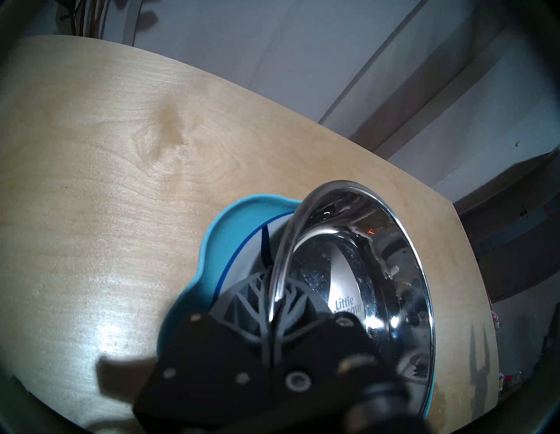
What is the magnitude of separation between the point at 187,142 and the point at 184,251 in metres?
0.119

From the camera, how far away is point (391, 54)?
4.023 feet

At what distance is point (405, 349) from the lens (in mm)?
171

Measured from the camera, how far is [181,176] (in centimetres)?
19.2

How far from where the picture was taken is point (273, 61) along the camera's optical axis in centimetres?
113.5

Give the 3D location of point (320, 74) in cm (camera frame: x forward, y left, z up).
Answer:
(120.1, -26.4, 84.7)

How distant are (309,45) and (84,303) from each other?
55.02 inches

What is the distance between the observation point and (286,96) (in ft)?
4.336

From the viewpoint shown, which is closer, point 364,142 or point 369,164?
point 369,164

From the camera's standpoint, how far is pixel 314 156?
31.6 cm

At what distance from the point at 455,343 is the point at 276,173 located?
0.397 meters

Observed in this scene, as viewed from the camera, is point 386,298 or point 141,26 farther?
point 141,26

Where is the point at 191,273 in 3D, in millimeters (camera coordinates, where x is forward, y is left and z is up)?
(158, 65, -44)

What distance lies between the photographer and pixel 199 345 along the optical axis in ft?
0.211

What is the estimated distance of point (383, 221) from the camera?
198mm

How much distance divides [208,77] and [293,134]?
0.149 metres

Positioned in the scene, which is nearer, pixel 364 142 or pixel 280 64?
pixel 280 64
